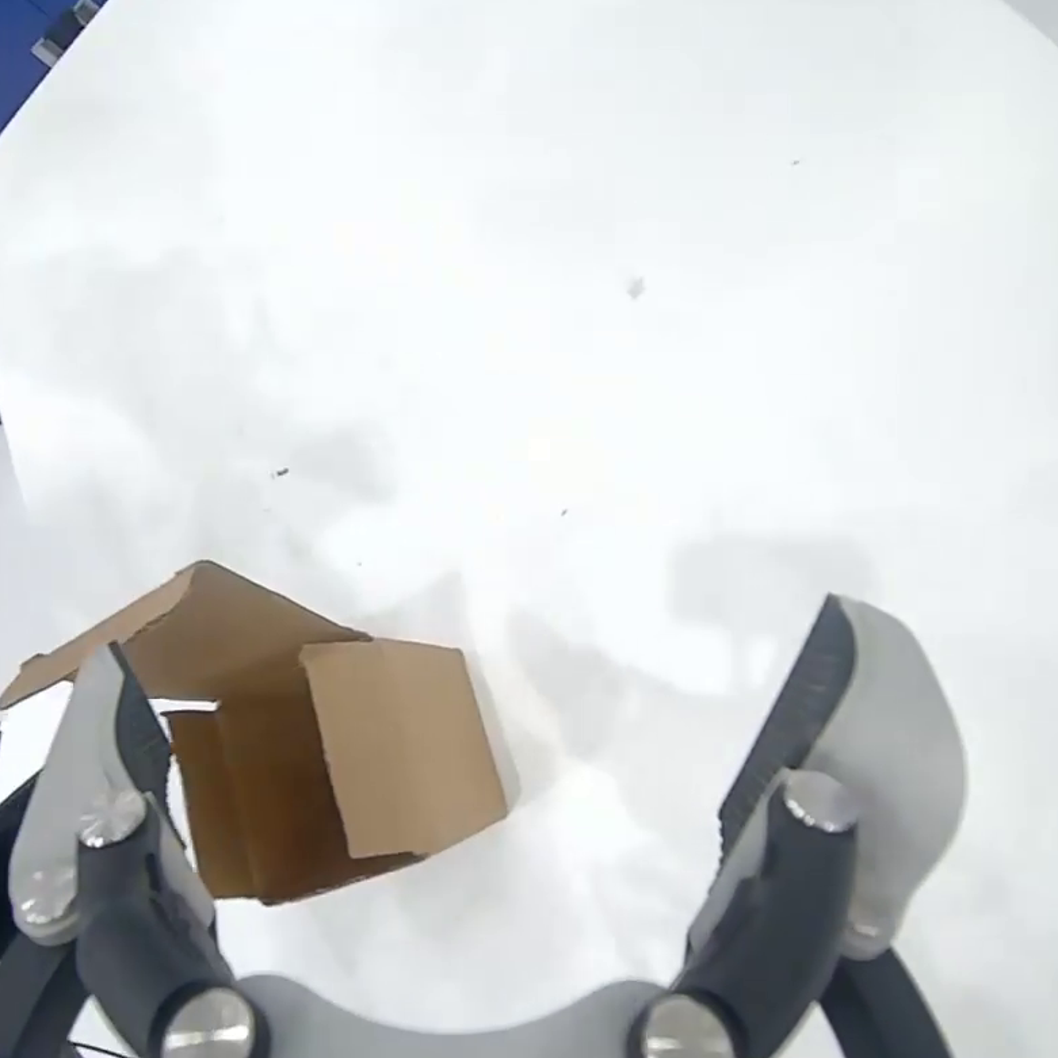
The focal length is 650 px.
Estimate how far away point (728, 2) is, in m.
0.288
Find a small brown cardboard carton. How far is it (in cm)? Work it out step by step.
Position in the image: (339, 760)
Edge pixels: (138, 599), (429, 854)
Size in pixels = sqrt((429 - 138)^2 + (854 - 599)^2) = 387 px
Physical size: about 12.2 cm
Depth = focal length * physical size / size in pixels = 650 * 12.2 / 387 = 20.5 cm
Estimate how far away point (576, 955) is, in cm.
27.3
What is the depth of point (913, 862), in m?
0.071
